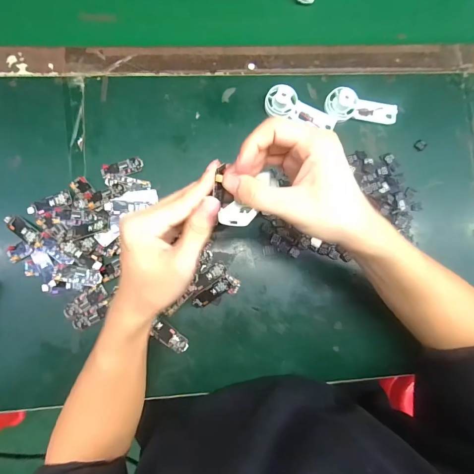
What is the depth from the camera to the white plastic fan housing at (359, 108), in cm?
38.9
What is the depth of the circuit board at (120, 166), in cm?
37.5
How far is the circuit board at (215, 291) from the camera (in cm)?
36.8
